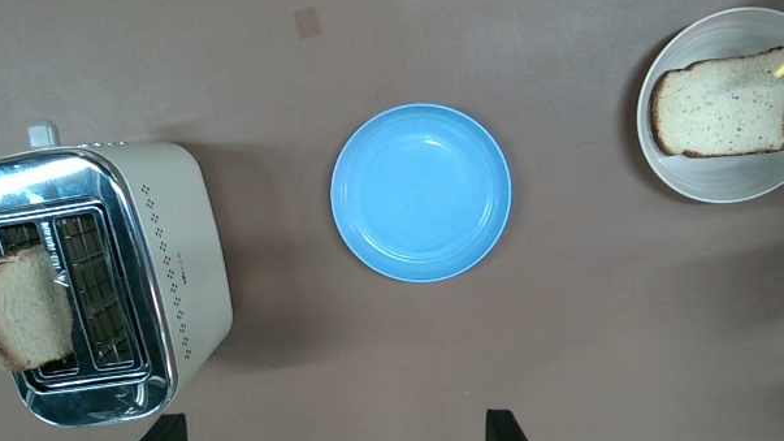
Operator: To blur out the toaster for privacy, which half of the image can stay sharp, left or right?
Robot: right
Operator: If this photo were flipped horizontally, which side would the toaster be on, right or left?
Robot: right
